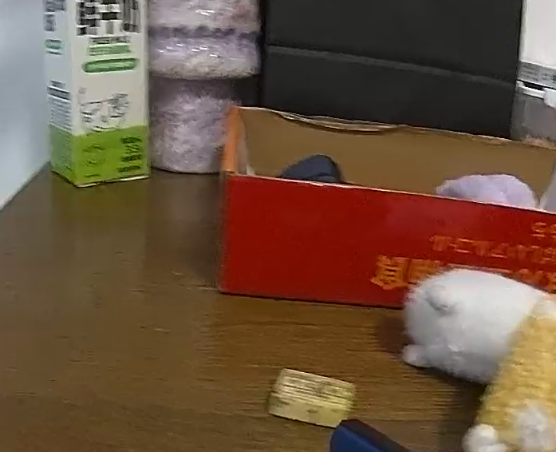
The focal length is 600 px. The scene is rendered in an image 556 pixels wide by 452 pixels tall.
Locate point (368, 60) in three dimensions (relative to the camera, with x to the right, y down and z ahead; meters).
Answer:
(0.089, -0.155, 0.545)

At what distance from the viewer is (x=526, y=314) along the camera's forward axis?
24.4 cm

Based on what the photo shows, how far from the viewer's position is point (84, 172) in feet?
1.634

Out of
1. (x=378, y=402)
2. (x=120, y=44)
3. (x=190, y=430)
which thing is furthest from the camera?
(x=120, y=44)

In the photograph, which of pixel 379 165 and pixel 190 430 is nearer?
pixel 190 430

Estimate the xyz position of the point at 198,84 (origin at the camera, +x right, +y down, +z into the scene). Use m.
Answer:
(-0.070, -0.131, 0.537)

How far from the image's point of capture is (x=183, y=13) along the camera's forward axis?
0.499m

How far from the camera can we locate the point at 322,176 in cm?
40.3

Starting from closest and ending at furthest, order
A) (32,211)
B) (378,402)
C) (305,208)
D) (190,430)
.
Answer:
1. (190,430)
2. (378,402)
3. (305,208)
4. (32,211)

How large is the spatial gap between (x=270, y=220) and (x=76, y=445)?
0.519 ft

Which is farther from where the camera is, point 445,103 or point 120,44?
point 445,103

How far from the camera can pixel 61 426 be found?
21.7 centimetres

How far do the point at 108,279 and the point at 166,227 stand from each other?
0.312ft

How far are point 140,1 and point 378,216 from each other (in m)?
0.299

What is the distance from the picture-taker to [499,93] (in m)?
0.553

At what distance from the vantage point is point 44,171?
53.6 centimetres

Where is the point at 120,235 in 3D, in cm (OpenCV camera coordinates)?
(-10.9, 0.6, 40.4)

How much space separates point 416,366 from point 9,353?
200 millimetres

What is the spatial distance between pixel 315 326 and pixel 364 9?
0.339 m

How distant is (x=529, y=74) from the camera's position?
0.591m

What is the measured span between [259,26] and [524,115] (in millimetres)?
280

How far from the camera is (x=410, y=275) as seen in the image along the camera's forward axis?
33.5 cm

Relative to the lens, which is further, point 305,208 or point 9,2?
point 9,2
